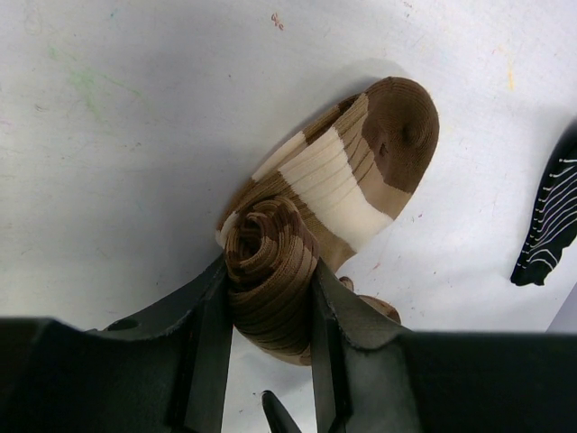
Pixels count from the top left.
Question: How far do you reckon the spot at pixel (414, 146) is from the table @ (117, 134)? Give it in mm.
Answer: ~122 mm

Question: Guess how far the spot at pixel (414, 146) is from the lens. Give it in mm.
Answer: ~160 mm

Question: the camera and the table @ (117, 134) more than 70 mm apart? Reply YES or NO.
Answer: YES

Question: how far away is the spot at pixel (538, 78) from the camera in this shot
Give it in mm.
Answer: ~222 mm

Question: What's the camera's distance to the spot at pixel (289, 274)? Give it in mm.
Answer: ~120 mm

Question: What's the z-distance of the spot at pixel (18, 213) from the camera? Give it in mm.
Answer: ~102 mm

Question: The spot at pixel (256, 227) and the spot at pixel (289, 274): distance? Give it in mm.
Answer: ~21 mm

